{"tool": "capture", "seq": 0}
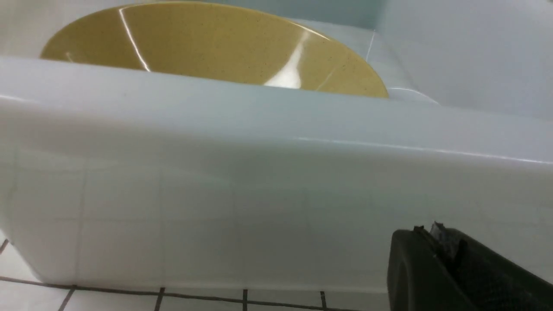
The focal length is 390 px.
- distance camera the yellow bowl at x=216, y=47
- 33.1 centimeters
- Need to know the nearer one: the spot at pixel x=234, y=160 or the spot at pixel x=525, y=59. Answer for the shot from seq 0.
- the spot at pixel x=234, y=160
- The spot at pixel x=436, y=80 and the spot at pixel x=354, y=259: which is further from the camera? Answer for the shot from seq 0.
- the spot at pixel x=436, y=80
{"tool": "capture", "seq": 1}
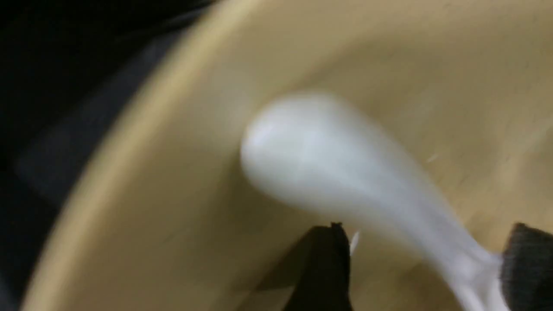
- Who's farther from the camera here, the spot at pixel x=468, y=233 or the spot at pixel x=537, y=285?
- the spot at pixel x=468, y=233
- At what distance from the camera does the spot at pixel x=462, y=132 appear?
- 14.3 centimeters
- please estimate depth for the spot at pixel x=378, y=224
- 13.5 centimeters
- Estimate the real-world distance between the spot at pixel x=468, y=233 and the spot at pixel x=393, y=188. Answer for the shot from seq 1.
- 4.3 centimeters
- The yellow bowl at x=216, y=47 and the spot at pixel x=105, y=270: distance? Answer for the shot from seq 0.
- 20.4 centimeters
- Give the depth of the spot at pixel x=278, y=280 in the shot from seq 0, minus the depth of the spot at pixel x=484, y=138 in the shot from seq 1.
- 6.9 centimeters
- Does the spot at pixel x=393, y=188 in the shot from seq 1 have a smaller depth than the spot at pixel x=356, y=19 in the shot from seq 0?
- yes
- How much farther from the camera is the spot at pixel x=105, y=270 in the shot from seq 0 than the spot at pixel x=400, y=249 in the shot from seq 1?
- 5.7 centimeters
